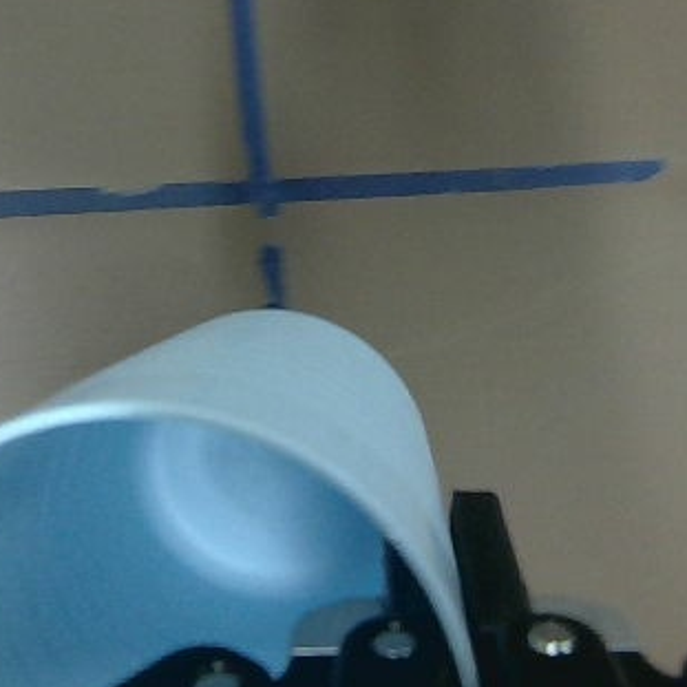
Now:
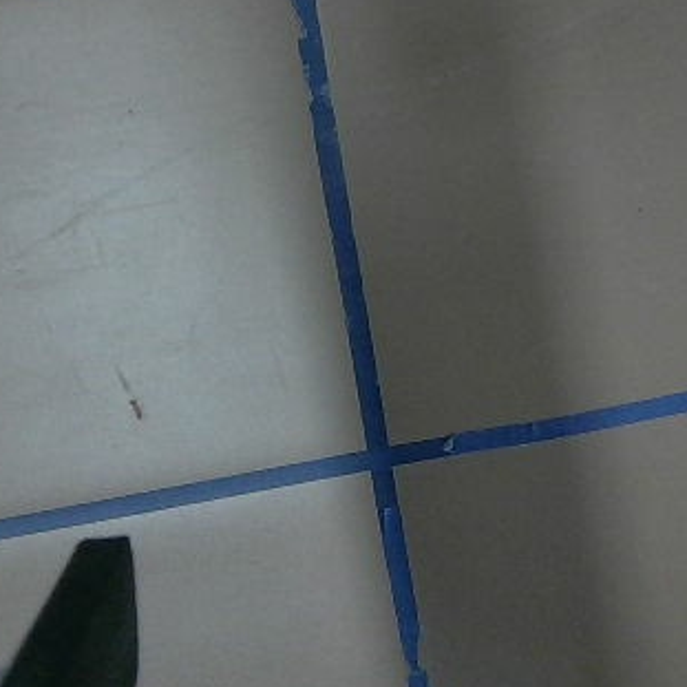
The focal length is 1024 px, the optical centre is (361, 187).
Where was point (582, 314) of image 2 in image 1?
hidden
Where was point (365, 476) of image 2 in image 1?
out of view
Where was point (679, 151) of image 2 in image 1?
[609, 445]
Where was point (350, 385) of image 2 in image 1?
hidden
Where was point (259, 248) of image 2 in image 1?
hidden
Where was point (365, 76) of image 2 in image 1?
hidden
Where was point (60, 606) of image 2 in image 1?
on the gripper
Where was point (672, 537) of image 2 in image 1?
out of view
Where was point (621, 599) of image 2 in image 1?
out of view
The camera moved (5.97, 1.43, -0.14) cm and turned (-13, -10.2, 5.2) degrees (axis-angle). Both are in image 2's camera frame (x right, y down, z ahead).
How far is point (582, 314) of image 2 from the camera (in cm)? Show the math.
Match in image 1: hidden, so can't triangulate
Depth: about 46.1 cm
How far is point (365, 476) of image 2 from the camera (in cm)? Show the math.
Match in image 1: out of view, so can't triangulate
Depth: about 46.9 cm
